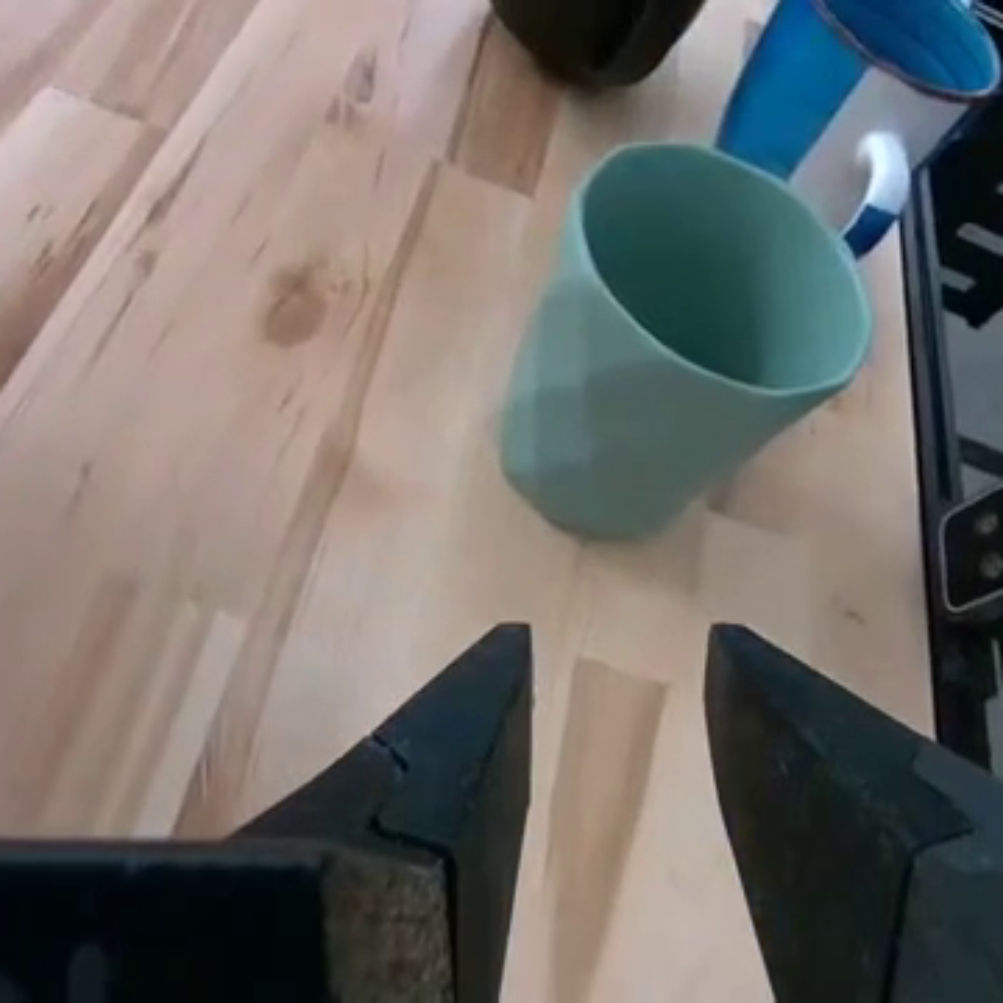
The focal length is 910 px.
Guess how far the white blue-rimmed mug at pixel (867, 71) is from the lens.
31.8cm

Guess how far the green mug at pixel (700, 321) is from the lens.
29.8cm

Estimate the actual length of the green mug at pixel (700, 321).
12.4cm

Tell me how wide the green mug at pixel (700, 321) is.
7.5cm

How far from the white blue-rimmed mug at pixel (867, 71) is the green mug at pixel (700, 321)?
11.4cm

